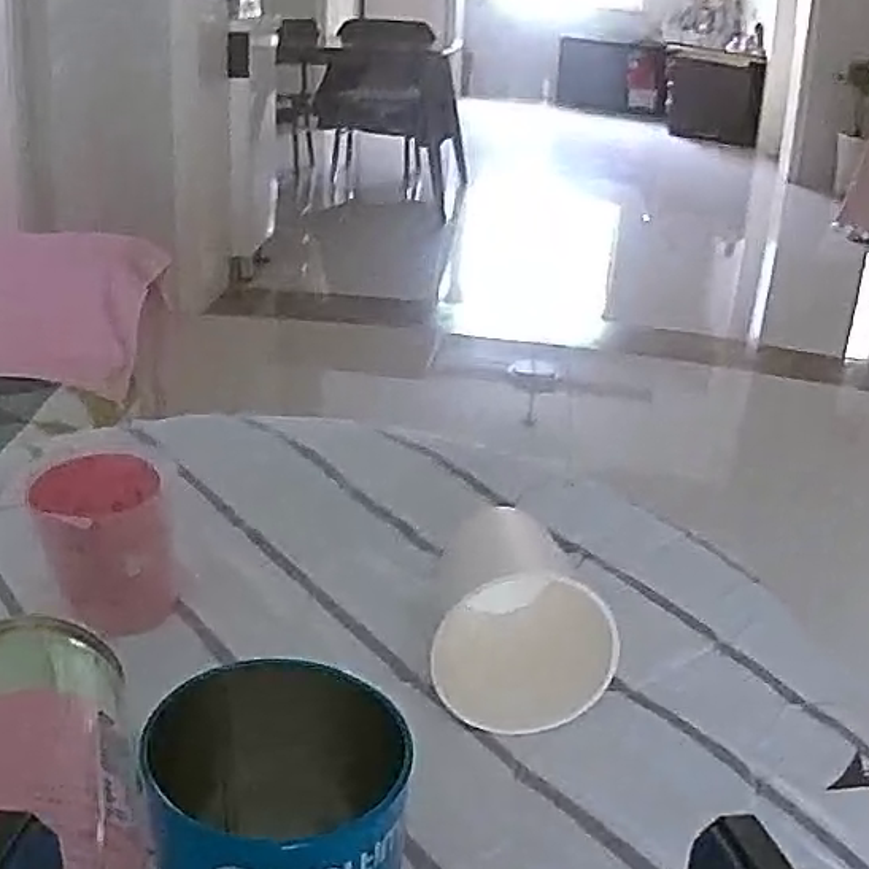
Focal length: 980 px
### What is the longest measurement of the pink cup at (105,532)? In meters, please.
0.086 m

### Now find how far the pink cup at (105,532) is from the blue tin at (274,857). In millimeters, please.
216 mm

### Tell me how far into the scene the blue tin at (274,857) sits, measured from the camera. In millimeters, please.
205 mm

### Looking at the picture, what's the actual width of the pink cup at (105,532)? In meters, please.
0.054 m

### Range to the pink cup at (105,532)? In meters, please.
0.388 m

